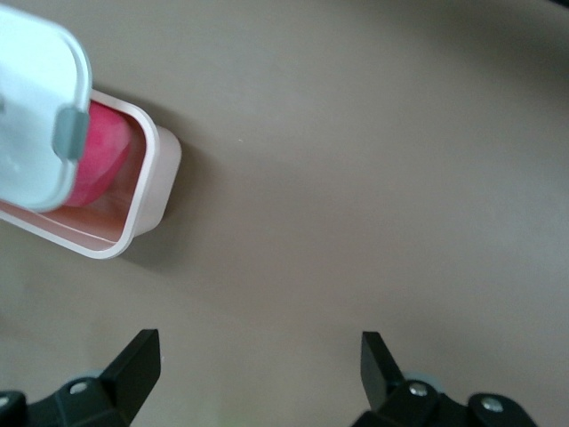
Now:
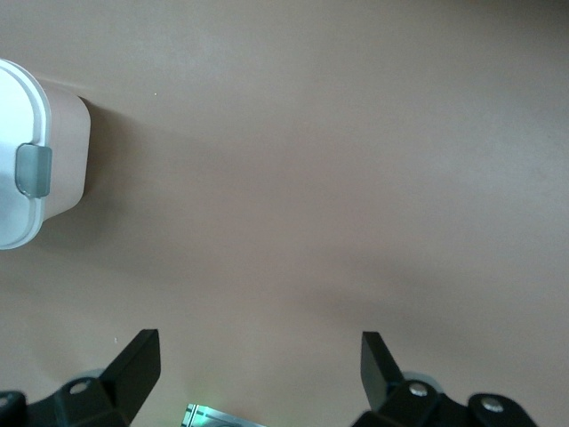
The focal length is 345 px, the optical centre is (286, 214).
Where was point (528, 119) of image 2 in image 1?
out of view
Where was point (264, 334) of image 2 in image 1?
[303, 377]
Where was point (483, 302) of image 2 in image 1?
[534, 385]
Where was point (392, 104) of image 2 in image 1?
[459, 175]
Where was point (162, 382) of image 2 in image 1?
[198, 406]
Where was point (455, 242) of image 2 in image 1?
[509, 317]
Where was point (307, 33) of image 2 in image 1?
[385, 103]
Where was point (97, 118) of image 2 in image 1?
[186, 154]
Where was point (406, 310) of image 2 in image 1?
[450, 379]
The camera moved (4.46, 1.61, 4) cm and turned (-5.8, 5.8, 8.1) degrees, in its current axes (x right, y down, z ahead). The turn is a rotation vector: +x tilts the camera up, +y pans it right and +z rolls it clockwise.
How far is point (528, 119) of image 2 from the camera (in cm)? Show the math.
Match in image 1: out of view, so can't triangulate
Depth by eye ≈ 52.9 cm
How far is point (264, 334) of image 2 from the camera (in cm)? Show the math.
Match in image 1: (303, 377)
Lens distortion: small
With the camera's turn undone = (303, 377) rotated by (5.8, -5.8, -8.1) degrees = (288, 334)
Shift in x = 288 − 264 = 24 px
Pixels from centre = 288 − 286 = 2 px
Depth = (focal length × move right − pixels from centre × move ahead) ÷ shift = (345 × 4.46 − 2 × 4) ÷ 24 = (1538.7 − 8) ÷ 24 = 1530.7 ÷ 24 = 63.8 cm
